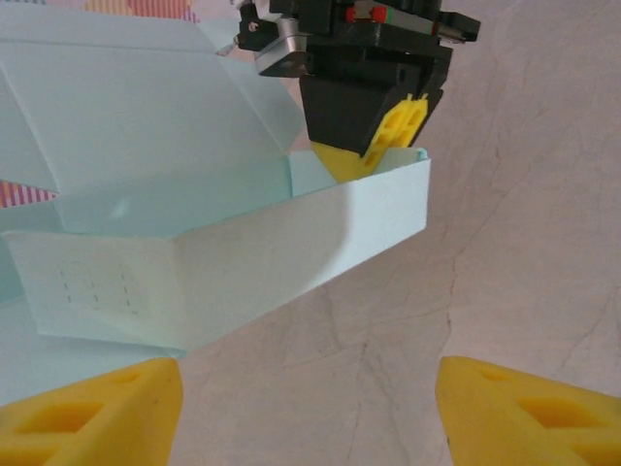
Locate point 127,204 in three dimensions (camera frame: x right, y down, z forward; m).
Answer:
(-0.092, -0.016, 0.198)

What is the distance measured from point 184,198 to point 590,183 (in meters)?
0.26

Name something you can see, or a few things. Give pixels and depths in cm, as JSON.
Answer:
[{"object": "folded wall", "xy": [243, 262], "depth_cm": 12.5}]

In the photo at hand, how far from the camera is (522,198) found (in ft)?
0.84

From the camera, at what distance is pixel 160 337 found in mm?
117

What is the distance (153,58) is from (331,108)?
0.399 feet

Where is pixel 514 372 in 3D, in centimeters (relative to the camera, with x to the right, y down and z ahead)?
(4.4, 2.9, 7.9)

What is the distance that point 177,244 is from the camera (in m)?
0.11

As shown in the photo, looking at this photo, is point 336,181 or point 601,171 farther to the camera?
point 601,171

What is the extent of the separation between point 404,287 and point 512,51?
0.826ft

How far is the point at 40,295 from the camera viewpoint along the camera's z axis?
12.3 cm

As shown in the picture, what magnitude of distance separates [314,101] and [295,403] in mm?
185

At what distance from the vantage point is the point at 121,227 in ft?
0.64

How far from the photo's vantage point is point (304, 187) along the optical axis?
0.855 ft

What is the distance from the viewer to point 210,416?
26.3 centimetres

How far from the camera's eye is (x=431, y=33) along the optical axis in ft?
0.58

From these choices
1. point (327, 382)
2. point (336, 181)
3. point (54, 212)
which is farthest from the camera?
point (327, 382)

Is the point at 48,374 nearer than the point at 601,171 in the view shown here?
Yes
